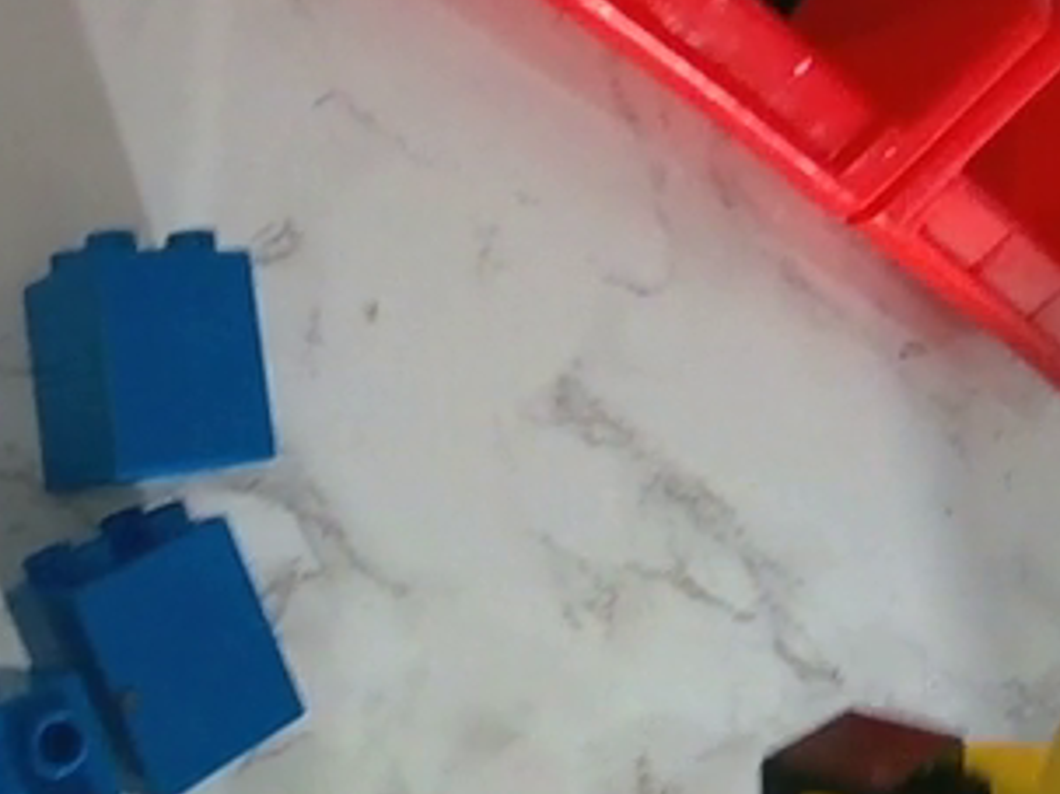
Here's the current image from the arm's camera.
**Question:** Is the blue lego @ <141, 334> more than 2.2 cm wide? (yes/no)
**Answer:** yes

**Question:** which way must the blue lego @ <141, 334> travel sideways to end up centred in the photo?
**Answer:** right

